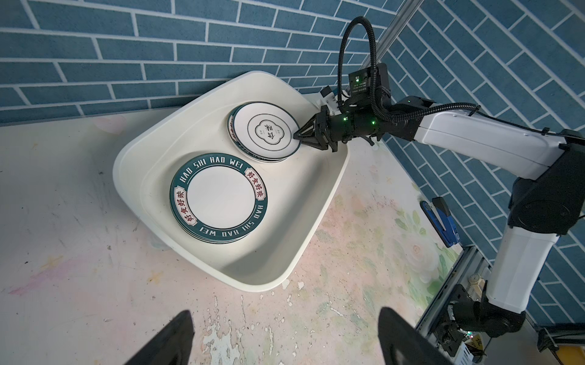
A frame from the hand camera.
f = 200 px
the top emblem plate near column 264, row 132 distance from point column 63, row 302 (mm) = 475
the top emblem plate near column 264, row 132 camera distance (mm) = 551
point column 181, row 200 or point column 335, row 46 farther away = point column 335, row 46
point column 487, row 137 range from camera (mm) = 313
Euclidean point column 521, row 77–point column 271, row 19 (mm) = 656
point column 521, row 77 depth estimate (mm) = 536
